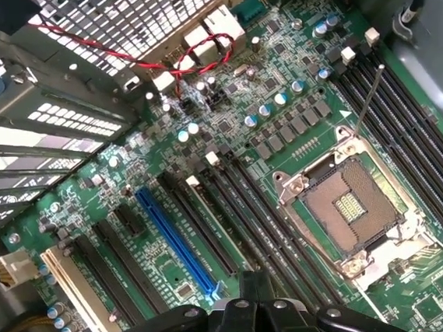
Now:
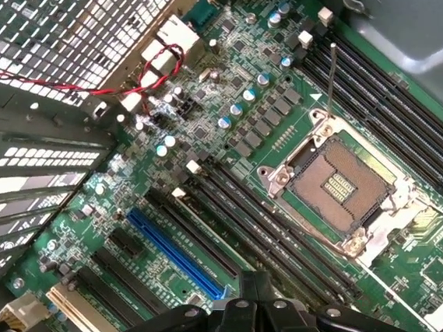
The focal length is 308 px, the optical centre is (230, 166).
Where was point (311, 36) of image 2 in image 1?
[353, 54]
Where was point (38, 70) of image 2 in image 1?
[86, 32]
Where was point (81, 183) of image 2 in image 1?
[96, 152]
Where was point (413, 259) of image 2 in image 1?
[407, 291]
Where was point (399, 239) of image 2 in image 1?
[398, 269]
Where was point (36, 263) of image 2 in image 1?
[35, 222]
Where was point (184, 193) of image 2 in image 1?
[197, 183]
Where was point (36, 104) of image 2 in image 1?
[75, 65]
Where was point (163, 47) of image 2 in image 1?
[209, 35]
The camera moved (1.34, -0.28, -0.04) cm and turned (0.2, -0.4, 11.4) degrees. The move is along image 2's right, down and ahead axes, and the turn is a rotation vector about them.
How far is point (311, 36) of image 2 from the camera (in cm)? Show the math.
Match in image 1: (353, 54)
Lens distortion: small
Without the rotation = (353, 54) rotated by (-0.2, 0.4, -11.4) degrees = (331, 33)
Shift in x = 331 - 311 = 20 px
Pixels from centre = 331 - 230 = 101 px
Depth = (focal length × move right - pixels from centre × move ahead) / shift = (308 × 1.34 - 101 × (-0.04)) / 20 = (412.72 - (-4.04)) / 20 = 416.76 / 20 = 20.8 cm
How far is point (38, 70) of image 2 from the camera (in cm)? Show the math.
Match in image 1: (86, 32)
Lens distortion: small
Without the rotation = (86, 32) rotated by (-0.2, 0.4, -11.4) degrees = (65, 64)
Shift in x = 65 - 38 = 27 px
Pixels from centre = 65 - 230 = -165 px
Depth = (focal length × move right - pixels from centre × move ahead) / shift = (308 × 1.34 - (-165) × (-0.04)) / 27 = (412.72 - 6.6) / 27 = 406.12 / 27 = 15.0 cm
